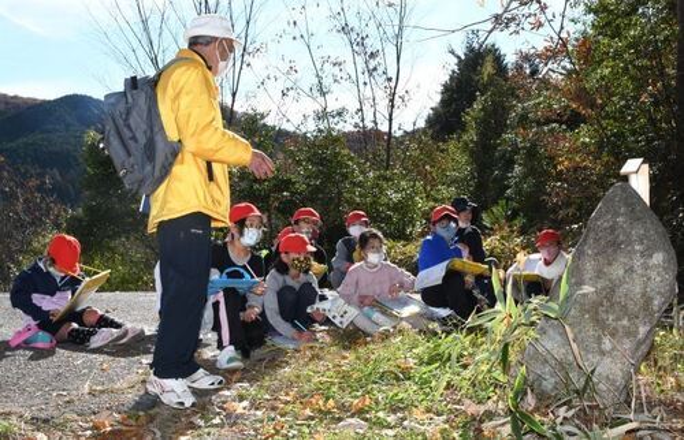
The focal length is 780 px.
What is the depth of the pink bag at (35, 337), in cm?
587.5
